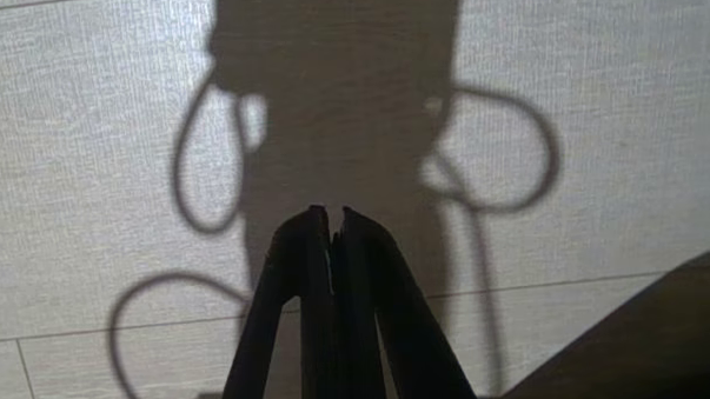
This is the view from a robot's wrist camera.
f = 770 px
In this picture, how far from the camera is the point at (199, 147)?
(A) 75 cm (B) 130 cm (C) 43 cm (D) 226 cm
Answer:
(C)
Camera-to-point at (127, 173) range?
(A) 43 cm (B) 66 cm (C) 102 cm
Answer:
(A)
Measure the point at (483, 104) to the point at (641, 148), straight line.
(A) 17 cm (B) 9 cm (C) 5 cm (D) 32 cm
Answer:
(B)
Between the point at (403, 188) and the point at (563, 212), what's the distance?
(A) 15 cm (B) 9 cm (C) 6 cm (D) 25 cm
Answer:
(B)
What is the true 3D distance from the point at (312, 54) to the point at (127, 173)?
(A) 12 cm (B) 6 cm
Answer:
(A)
